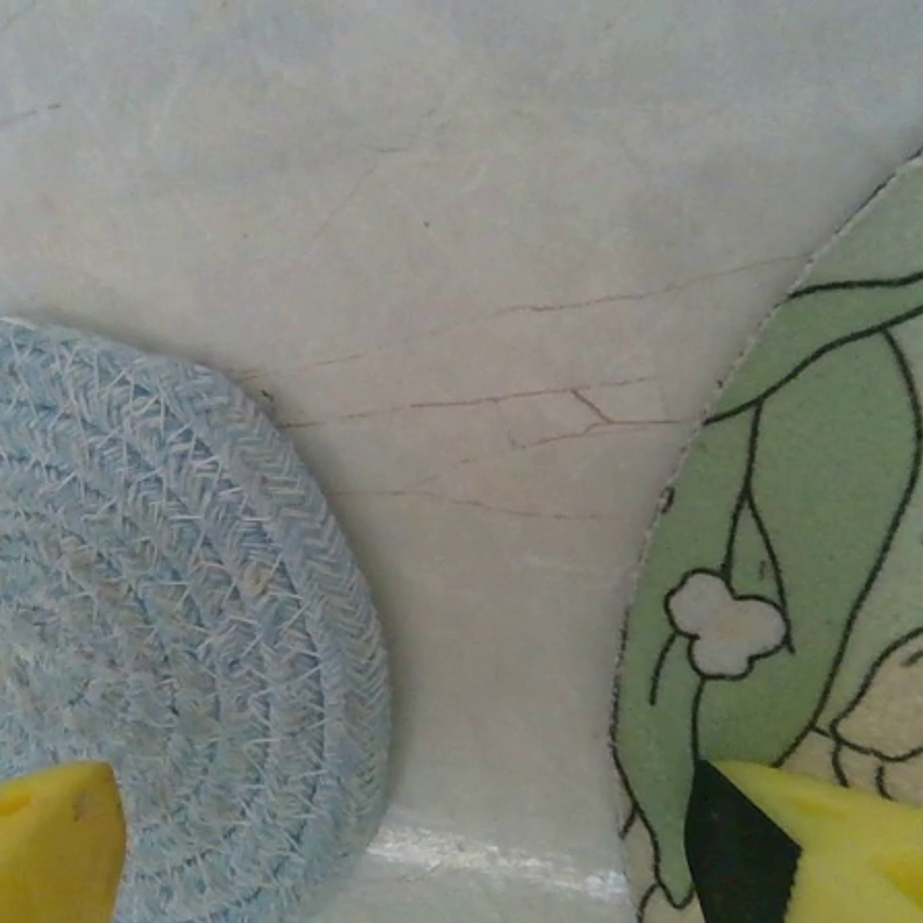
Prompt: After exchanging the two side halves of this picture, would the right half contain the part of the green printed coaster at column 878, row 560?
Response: no

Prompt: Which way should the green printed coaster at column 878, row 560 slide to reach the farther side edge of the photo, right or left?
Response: left

